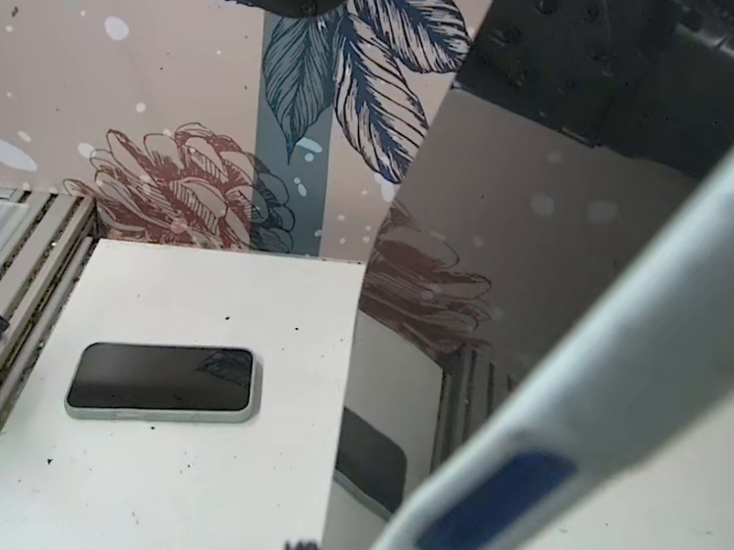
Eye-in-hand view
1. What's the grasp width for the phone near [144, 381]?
6.5 centimeters
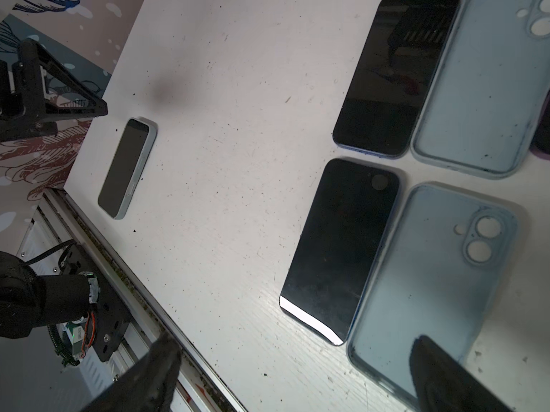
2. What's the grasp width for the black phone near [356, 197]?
7.0 centimeters
